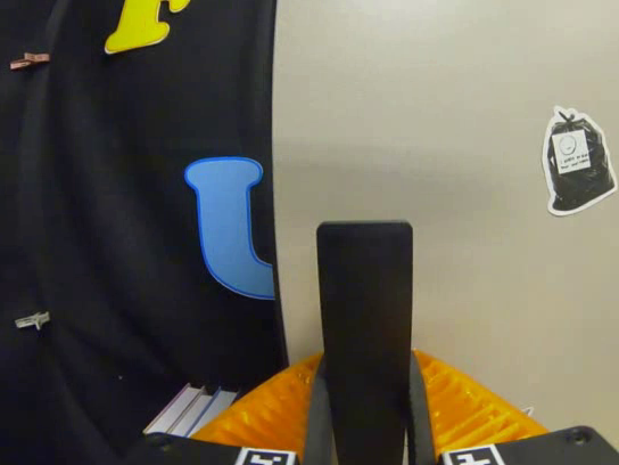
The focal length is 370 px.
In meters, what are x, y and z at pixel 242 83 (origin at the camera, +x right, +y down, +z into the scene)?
(-0.133, -0.309, 0.635)

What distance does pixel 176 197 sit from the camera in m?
0.696

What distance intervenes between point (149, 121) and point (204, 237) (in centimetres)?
28.9

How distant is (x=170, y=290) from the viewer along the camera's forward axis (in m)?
0.728

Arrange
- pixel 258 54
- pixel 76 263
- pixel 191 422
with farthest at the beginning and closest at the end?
1. pixel 76 263
2. pixel 258 54
3. pixel 191 422

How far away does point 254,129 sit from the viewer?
65.0cm

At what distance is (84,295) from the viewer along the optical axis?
2.475ft

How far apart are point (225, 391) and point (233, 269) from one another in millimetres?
272

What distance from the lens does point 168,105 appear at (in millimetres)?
665

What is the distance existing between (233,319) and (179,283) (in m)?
0.137

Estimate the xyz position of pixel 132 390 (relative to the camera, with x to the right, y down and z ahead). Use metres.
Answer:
(-0.467, 0.465, 0.798)

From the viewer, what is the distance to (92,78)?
67.6 centimetres

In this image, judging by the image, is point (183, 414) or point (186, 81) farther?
point (186, 81)

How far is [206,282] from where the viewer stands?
2.343 ft

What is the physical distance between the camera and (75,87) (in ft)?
2.237

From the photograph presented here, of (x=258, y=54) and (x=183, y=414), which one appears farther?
(x=258, y=54)

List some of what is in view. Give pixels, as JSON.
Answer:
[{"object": "dark bag-shaped sticker", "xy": [578, 162]}, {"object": "square marker", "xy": [264, 464]}]

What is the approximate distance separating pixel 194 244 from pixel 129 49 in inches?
19.78
